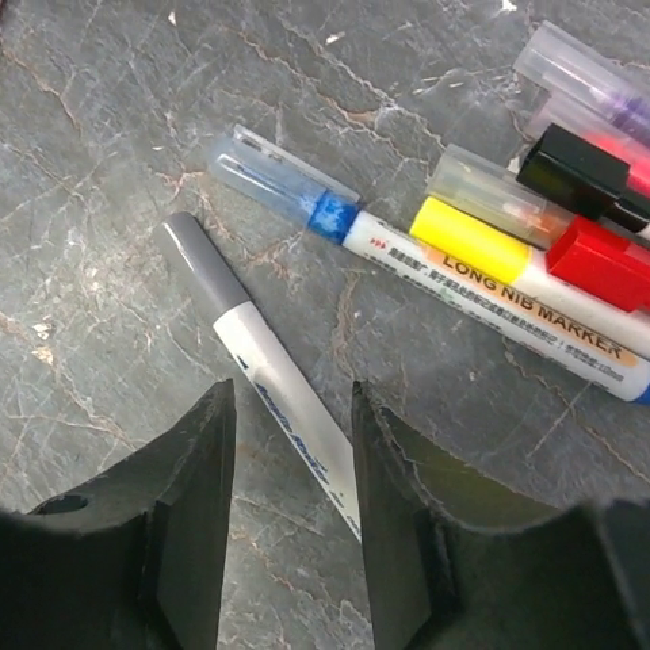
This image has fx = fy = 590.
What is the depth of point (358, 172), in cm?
16.3
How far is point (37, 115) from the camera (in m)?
0.167
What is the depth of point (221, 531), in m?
0.112
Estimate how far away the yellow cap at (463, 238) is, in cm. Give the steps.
Real size ≈ 3.0 cm
Edges: (418, 215), (524, 269)
Size in pixels = √((524 − 418)² + (269 − 215)²) = 119 px
Depth = focal length × real size ÷ size in pixels = 590 × 3.0 ÷ 119 = 14.9 cm
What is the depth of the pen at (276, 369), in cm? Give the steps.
Real size ≈ 1.3 cm
Edges: (253, 385), (291, 359)
Size in pixels = √((291 − 253)² + (385 − 359)²) = 46 px
Depth = focal length × real size ÷ size in pixels = 590 × 1.3 ÷ 46 = 16.7 cm
